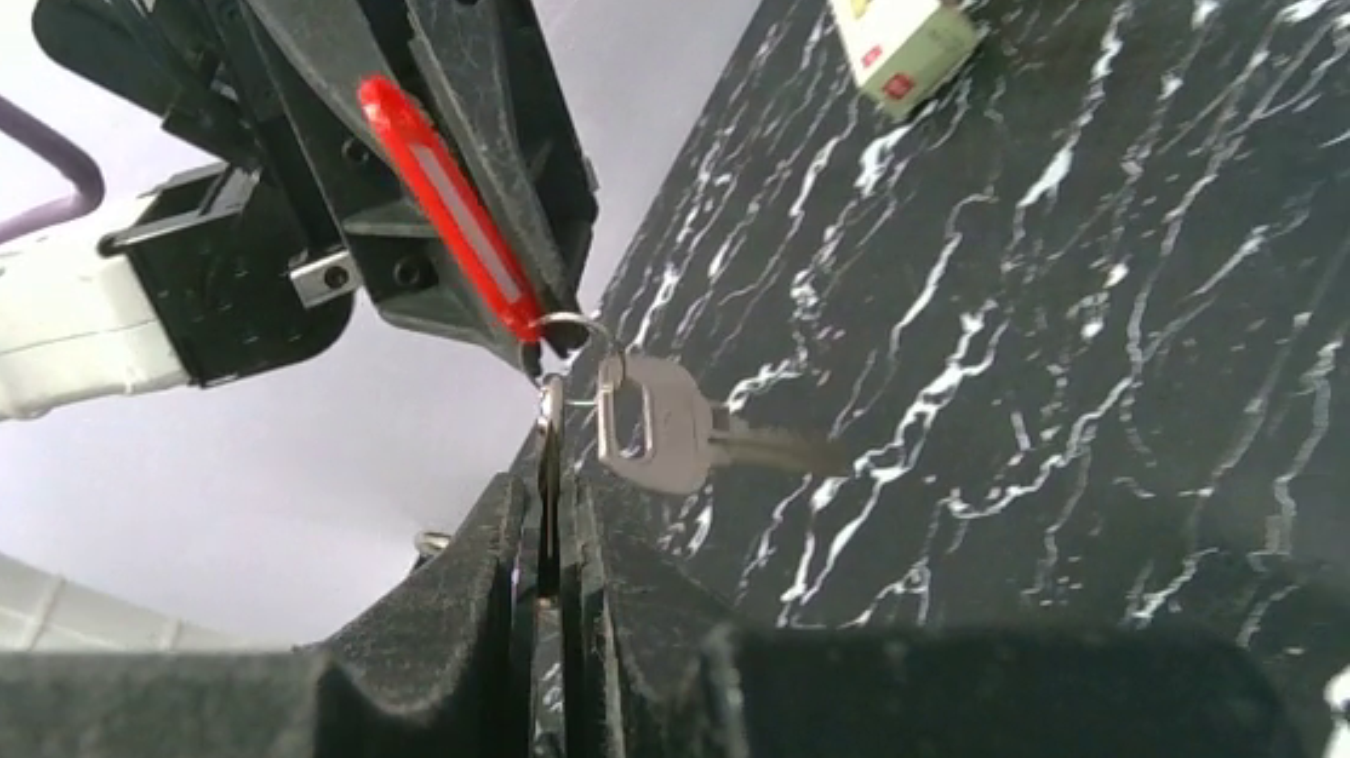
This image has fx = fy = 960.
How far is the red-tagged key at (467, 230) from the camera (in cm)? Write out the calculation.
True span ≈ 4.8 cm
Edges: (371, 81), (538, 339)
Apparent span = √((538 - 371)² + (339 - 81)²) = 307 px
Depth = focal length × true span / apparent span = 960 × 4.8 / 307 = 15.0 cm
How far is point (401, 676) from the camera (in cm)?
7.2
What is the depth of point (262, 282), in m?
0.299
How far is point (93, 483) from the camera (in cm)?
71.5
